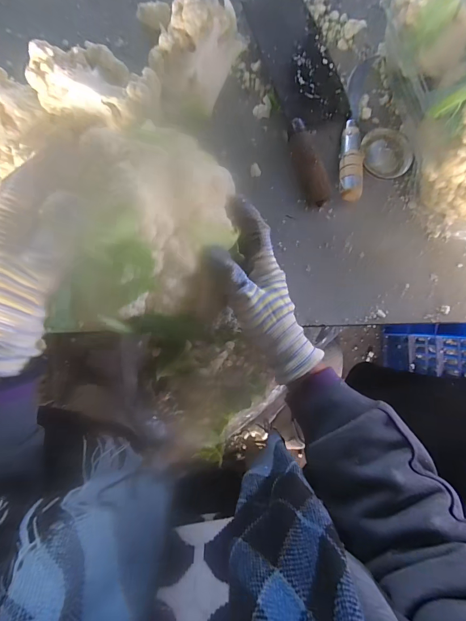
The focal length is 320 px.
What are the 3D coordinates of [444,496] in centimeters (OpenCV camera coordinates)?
(16.3, 14.3, 24.5)

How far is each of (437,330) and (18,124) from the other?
648mm

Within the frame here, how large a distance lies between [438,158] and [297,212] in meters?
0.151

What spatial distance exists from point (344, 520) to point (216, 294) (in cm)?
21.5

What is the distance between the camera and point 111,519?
16.0 centimetres

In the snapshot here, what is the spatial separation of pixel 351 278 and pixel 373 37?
1.030 feet

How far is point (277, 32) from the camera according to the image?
0.390m

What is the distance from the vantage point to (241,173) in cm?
39.5

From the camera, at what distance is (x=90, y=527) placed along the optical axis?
0.151 meters

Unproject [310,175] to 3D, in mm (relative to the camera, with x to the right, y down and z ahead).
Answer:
(90, -157, 370)

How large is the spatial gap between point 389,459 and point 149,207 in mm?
271

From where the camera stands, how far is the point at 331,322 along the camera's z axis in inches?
15.14

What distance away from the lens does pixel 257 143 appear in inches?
15.66

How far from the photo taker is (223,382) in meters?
0.646

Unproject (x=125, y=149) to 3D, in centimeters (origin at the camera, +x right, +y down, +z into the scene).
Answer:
(-8.7, -13.0, 25.7)

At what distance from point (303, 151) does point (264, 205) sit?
0.074 m

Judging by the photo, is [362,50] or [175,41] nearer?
[175,41]

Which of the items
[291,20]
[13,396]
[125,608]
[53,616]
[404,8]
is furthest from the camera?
[291,20]

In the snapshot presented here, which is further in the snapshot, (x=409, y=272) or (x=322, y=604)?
(x=409, y=272)

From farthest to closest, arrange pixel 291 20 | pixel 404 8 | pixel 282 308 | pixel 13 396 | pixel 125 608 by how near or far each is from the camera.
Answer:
pixel 291 20, pixel 404 8, pixel 282 308, pixel 13 396, pixel 125 608

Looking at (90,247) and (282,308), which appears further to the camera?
(282,308)

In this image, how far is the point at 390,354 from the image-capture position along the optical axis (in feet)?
2.242

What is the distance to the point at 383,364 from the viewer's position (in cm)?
70.2
